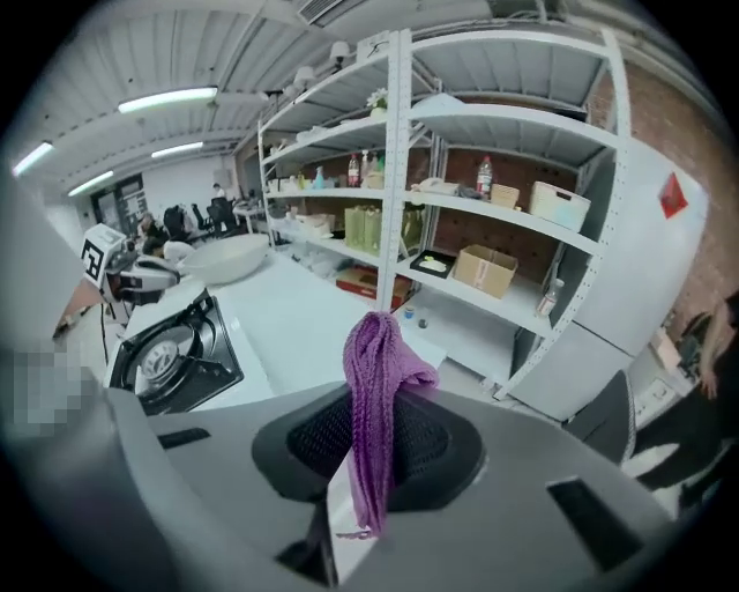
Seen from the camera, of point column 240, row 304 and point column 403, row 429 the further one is point column 240, row 304.
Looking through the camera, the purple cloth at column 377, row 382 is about 9.1 cm away.
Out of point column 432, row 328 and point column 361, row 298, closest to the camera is point column 432, row 328.
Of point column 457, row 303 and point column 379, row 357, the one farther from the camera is point column 457, row 303.
